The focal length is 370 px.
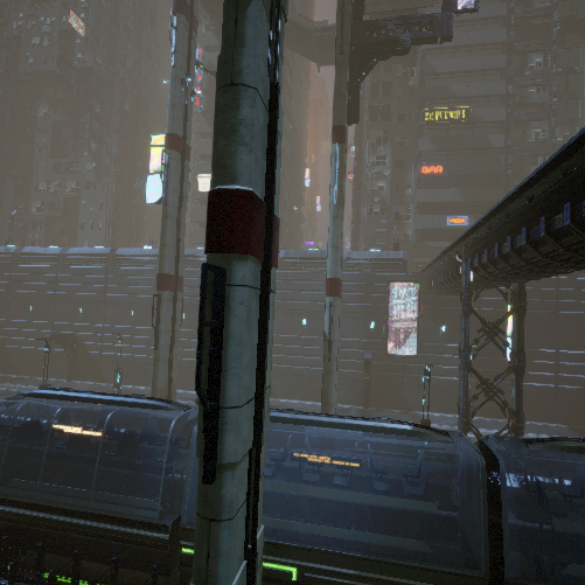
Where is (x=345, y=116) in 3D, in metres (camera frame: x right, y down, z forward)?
(3.12, -10.41, 22.05)

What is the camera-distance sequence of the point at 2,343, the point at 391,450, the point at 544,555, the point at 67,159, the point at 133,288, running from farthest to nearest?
1. the point at 67,159
2. the point at 2,343
3. the point at 133,288
4. the point at 391,450
5. the point at 544,555

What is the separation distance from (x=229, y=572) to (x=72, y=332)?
40029 millimetres

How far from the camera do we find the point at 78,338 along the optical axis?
129 ft

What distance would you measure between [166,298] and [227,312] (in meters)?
18.7

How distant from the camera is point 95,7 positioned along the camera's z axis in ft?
180

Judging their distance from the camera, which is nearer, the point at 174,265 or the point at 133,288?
the point at 174,265

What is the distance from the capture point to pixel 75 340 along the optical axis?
3888 centimetres

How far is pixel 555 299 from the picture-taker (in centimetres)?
3055

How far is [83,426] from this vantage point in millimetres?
11499

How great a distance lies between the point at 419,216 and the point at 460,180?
601 cm

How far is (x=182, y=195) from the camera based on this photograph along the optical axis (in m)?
24.9

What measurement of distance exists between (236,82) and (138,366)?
120ft

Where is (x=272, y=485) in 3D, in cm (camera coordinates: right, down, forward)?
(-54, 529, 1024)

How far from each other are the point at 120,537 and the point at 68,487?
231 centimetres

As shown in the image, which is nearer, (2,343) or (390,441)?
(390,441)

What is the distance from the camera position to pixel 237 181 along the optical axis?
6.28 meters

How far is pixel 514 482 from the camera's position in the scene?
17.7 meters

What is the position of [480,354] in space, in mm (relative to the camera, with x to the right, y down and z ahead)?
(15896, 5222, 31290)

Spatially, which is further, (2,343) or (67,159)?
(67,159)

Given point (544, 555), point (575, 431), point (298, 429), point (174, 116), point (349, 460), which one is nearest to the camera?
point (349, 460)

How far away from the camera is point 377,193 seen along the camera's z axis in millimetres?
44845

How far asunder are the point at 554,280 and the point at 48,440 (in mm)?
35099
